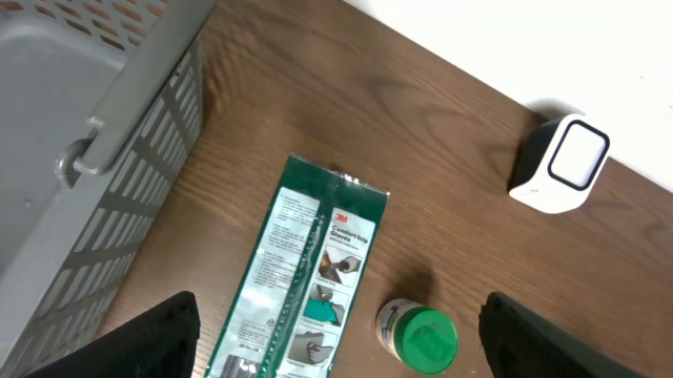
The separation between the fingertips and the grey basket located at 101,56 measures 42.3 cm.
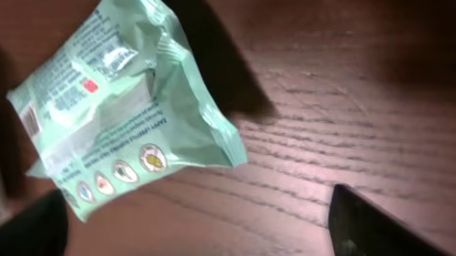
The separation between the fingertips and the green packet located at 124,122 measures 5.9 cm.
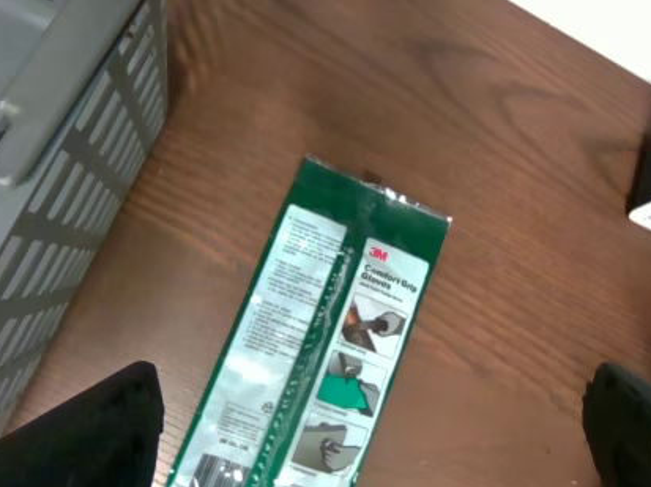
The separation between the fingertips and the green packet located at 300,383 measures 32.3 cm.
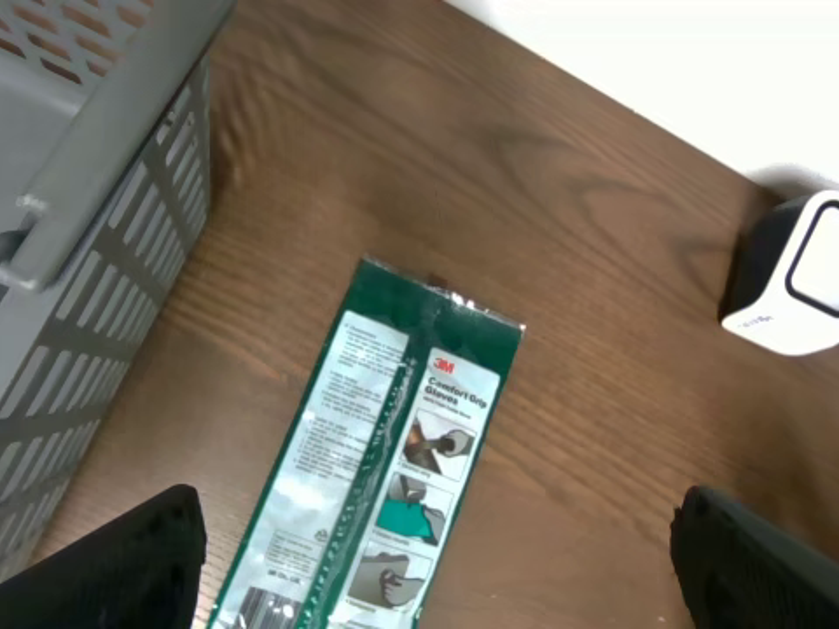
The separation between the fingertips and the green packet located at 357,509 measures 32.3 cm.
